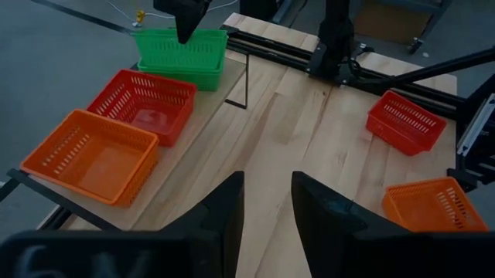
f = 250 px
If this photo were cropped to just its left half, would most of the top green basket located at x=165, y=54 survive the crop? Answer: yes
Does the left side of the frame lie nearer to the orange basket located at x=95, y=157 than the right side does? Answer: yes
